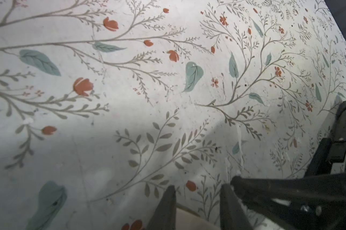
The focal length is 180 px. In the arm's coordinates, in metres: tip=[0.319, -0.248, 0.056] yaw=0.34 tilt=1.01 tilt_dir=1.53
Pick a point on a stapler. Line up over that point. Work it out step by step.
Stapler: pixel (342, 133)
Where the gripper would land: (164, 193)
Error right in the image ≈ 0.267 m
Error up in the image ≈ 0.067 m
Image right, in the arm's axes = (cos(yaw), sin(yaw)) = (cos(0.34), sin(0.34)) = (0.943, 0.333)
Image up, in the arm's axes = (-sin(yaw), cos(yaw)) = (-0.333, 0.943)
Move = error right * image right + error up * image up = 0.267 * (0.943, 0.333) + 0.067 * (-0.333, 0.943) = (0.229, 0.152) m
Target = tip + move = (0.319, -0.248) + (0.229, 0.152) = (0.548, -0.096) m
Distance to move = sqrt(0.229^2 + 0.152^2) = 0.275 m
Lined up to begin with (within 0.02 m)? 0.275 >= 0.02, so no
